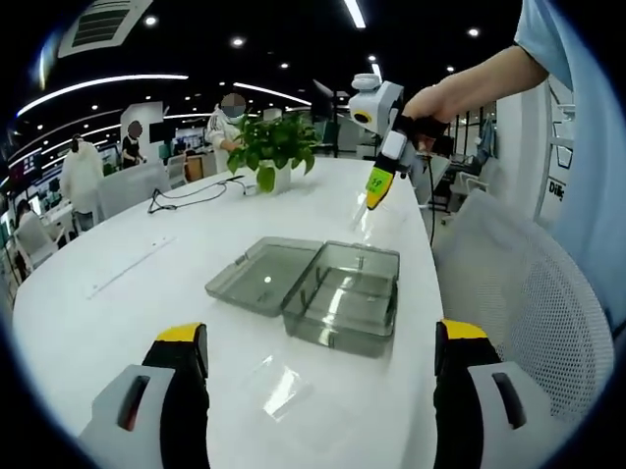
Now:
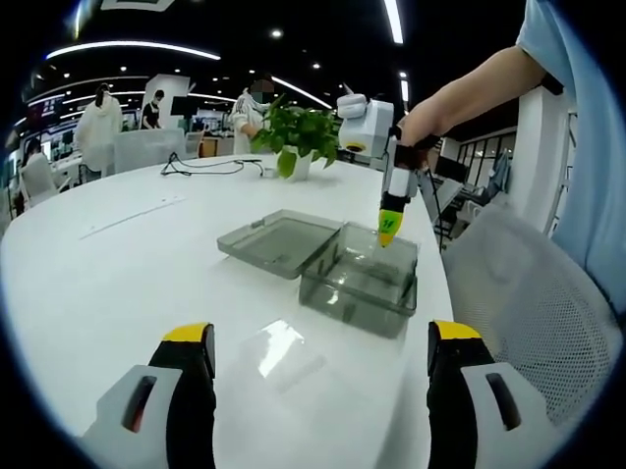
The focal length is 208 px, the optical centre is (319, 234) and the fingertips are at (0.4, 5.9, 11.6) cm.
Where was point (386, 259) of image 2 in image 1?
[371, 270]
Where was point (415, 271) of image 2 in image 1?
[396, 286]
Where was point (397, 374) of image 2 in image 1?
[384, 391]
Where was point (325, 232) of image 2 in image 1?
[307, 254]
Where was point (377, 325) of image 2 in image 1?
[361, 348]
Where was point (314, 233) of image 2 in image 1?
[296, 256]
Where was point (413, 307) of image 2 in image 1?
[390, 333]
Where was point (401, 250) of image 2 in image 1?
[384, 260]
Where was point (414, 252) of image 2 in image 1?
[396, 262]
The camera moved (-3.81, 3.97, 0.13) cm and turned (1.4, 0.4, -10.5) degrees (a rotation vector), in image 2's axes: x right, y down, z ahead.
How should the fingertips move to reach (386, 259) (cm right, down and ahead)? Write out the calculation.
Same point in image 1: (371, 270)
Lens distortion: small
Corrected for the turn = (371, 270) rotated by (-1.4, -0.4, 10.5) degrees = (362, 284)
Disparity in y = 284 - 259 = 25 px
Pixels from centre = 284 - 234 = 50 px
Depth = (focal length · move down - pixels from centre · move ahead) / disparity = (208 · 3.97 - 50 · 0.13) / 25 = (825.76 - 6.5) / 25 = 819.26 / 25 = 32.8 cm
Right of the camera ≈ 11.1 cm
Down from the camera ≈ 4.2 cm
Offset = (right, down, depth) - fingertips = (11.1, 4.2, 32.8) - (0.4, 5.9, 11.6) = (10.7, -1.7, 21.2) cm
Is that point where the fingertips would close? no
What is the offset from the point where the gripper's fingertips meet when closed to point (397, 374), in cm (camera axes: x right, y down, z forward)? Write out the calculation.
Same point in image 1: (384, 391)
Lens distortion: too large to triangulate
Depth by eye ≈ 14.6 cm
Right of the camera ≈ 7.1 cm
Down from the camera ≈ 12.7 cm
Offset = (right, down, depth) - fingertips = (7.1, 12.7, 14.6) - (0.4, 5.9, 11.6) = (6.7, 6.8, 3.0) cm
Is that point where the fingertips would close? no
